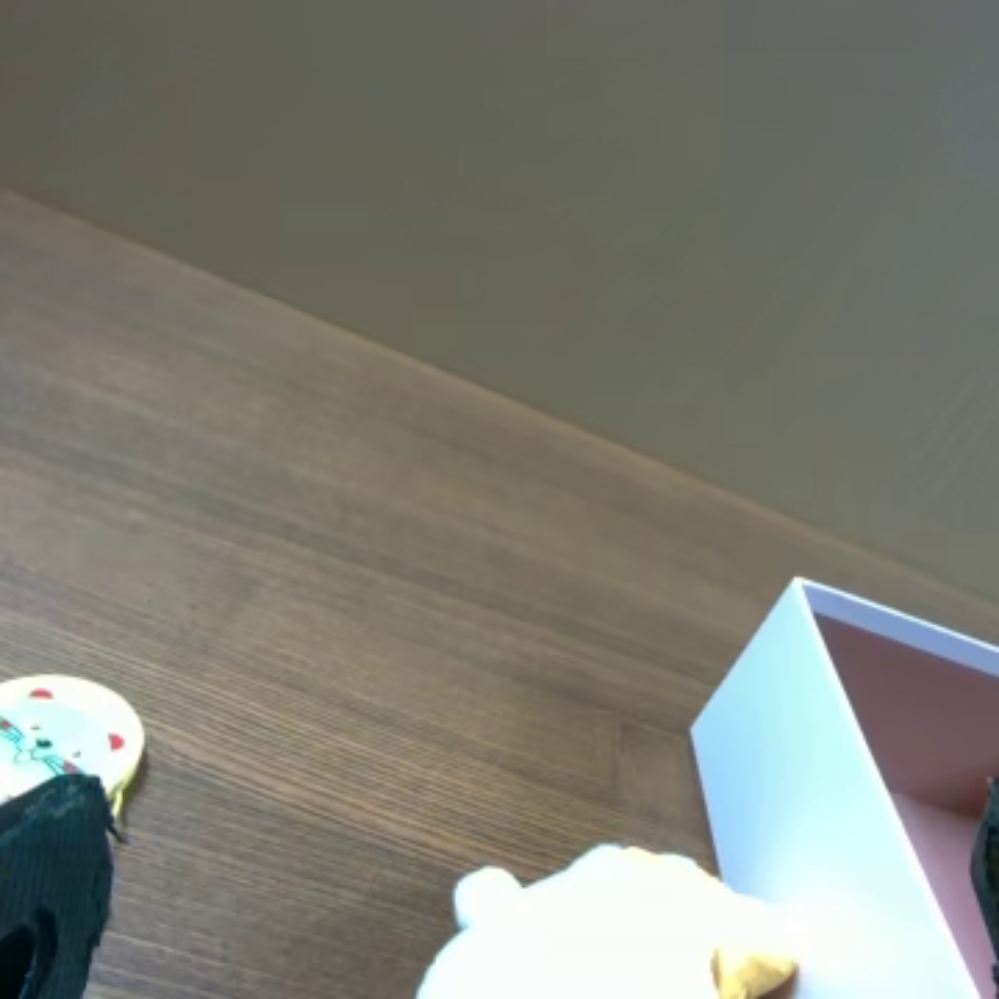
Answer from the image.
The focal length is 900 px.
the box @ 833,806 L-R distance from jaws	Right: 9 centimeters
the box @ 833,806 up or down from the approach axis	Down
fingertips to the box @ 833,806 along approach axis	14 centimeters
